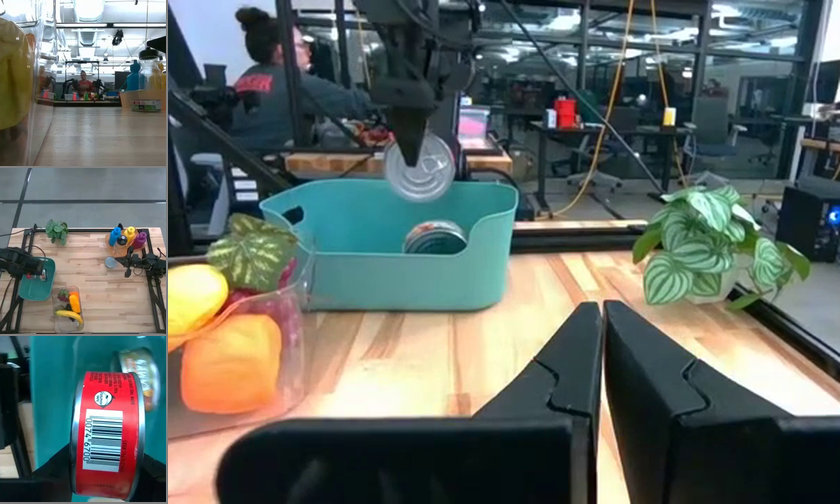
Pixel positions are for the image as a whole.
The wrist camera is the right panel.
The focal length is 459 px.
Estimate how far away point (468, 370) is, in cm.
41.8
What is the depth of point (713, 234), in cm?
52.1
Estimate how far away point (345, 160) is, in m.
1.56
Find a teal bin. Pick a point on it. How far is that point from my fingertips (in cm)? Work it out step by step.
Where the fingertips would meet: pixel (610, 327), depth ≈ 10.9 cm
Teal bin: pixel (386, 267), depth ≈ 48.2 cm
Forward = object depth − fingertip depth = 48.2 − 10.9 = 37.3 cm
Right of the fingertips ≈ -19.9 cm
Down from the fingertips ≈ 0.0 cm
Straight-line distance = √(forward² + right² + down²) = √(37.3² + (-19.9)² + 0.0²) = 42.3 cm
